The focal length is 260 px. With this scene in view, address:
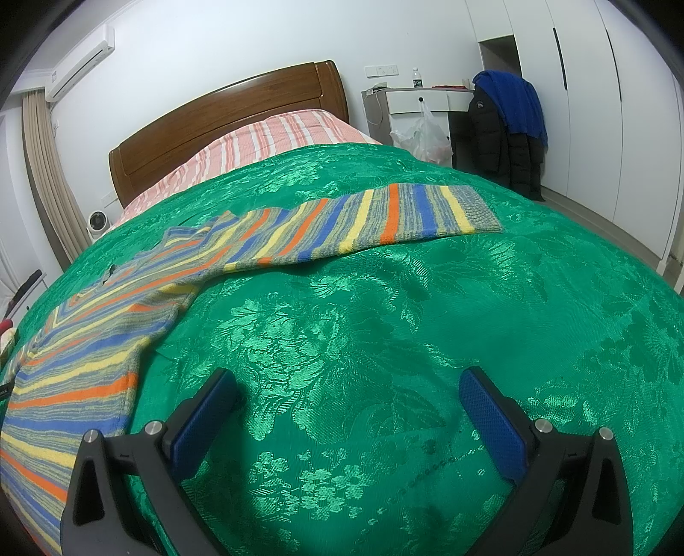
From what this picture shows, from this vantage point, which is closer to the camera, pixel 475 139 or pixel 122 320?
pixel 122 320

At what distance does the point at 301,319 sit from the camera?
155 mm

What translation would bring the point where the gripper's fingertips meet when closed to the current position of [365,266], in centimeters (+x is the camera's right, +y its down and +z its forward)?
(1.2, -5.4, 4.6)

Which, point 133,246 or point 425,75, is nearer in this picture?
point 133,246

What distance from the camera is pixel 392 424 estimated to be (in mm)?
98

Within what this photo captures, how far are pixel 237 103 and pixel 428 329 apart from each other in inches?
73.69

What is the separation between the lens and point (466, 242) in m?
0.163

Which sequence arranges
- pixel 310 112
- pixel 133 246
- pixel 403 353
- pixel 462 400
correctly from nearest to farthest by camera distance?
1. pixel 462 400
2. pixel 403 353
3. pixel 133 246
4. pixel 310 112

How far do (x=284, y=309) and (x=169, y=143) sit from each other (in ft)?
6.335

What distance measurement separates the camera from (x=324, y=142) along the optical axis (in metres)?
1.111

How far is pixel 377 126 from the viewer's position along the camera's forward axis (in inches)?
58.42

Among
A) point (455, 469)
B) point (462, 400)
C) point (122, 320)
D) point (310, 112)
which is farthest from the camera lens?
point (310, 112)

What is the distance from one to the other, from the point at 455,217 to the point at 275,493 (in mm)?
207

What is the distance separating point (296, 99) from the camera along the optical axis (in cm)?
136.1

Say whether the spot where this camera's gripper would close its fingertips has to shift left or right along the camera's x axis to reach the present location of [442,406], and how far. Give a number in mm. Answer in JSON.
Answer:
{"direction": "right", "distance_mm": 40}

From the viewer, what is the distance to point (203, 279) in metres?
0.203

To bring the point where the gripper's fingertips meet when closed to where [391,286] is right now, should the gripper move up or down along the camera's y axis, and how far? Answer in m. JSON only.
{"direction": "up", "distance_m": 0.041}

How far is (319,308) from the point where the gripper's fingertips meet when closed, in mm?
44

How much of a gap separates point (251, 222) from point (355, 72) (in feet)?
6.156

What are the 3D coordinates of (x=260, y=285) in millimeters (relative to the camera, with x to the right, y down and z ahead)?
(-63, -6, 189)

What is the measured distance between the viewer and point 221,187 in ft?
2.170

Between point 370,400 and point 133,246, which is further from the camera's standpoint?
point 133,246

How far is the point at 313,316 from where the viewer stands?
15.4 centimetres

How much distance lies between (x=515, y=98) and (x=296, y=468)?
195.9 centimetres

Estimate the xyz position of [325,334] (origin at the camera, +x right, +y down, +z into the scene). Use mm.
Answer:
(-11, 22, 143)

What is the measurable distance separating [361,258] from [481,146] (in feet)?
5.470

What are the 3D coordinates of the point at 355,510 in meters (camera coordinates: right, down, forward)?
(0.004, 0.079, 0.072)
